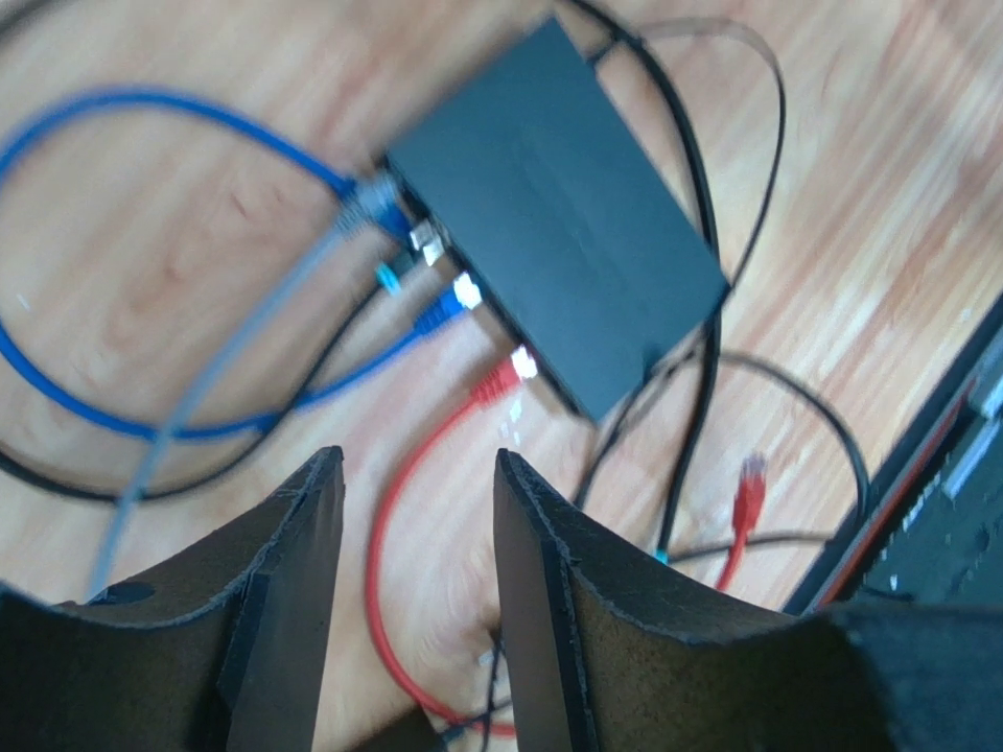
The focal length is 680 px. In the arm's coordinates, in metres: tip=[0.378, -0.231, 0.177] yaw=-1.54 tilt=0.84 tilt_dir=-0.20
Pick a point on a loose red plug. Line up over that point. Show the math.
Loose red plug: at (747, 493)
Where the gripper would land: (329, 399)
Error right in the picture ≈ 0.232 m
Error up in the picture ≈ -0.054 m
Picture right, in the arm's axes = (cos(yaw), sin(yaw)) = (cos(-1.54), sin(-1.54)) = (0.031, -1.000)
Picture up, in the arm's axes = (-sin(yaw), cos(yaw)) = (1.000, 0.031)
Move = error right × picture right + error up × picture up = 0.232 × (0.031, -1.000) + (-0.054) × (1.000, 0.031) = (-0.047, -0.234) m
Target = tip + move = (0.378, -0.231) + (-0.047, -0.234) = (0.331, -0.465) m
Length of the move = √((-0.047)² + (-0.234)²) = 0.239 m
Already lined up (within 0.02 m)? 0.239 ≥ 0.02, so no
